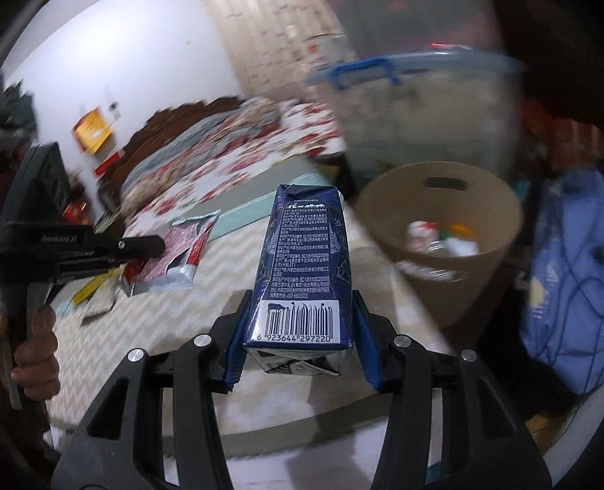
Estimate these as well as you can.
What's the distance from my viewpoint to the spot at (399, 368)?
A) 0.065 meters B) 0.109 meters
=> A
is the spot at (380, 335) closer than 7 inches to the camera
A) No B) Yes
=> B
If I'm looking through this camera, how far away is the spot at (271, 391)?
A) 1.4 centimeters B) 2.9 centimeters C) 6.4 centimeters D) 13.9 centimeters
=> D
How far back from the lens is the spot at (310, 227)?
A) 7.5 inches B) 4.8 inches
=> B
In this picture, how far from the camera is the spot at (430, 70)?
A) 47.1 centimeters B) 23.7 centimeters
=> B
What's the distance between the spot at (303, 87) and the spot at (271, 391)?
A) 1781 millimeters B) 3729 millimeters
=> A
